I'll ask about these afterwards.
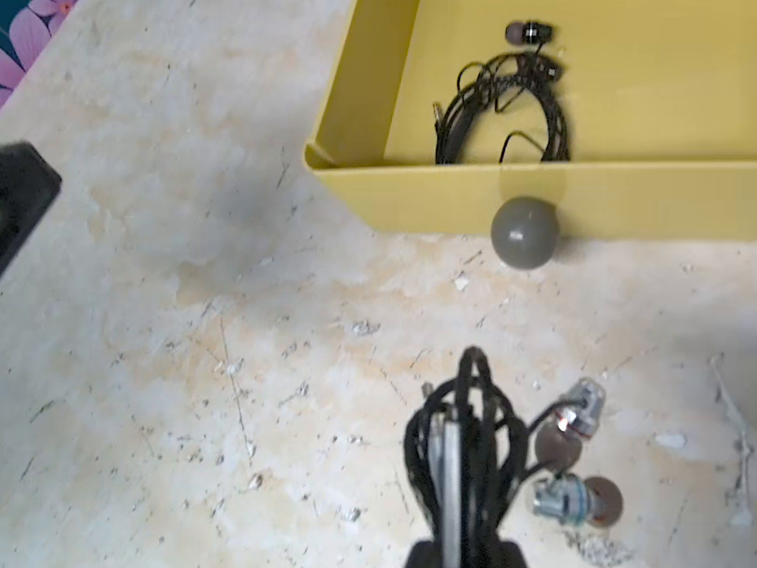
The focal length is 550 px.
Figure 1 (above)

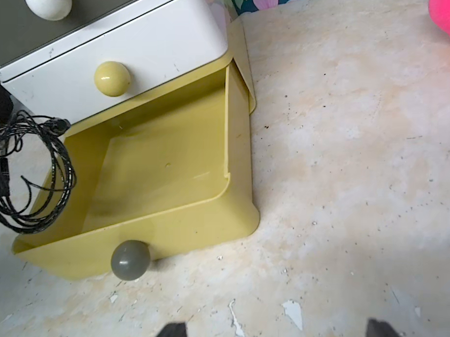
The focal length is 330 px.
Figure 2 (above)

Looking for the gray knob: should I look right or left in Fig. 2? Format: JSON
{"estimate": "left"}
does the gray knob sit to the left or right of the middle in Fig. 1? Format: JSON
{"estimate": "right"}
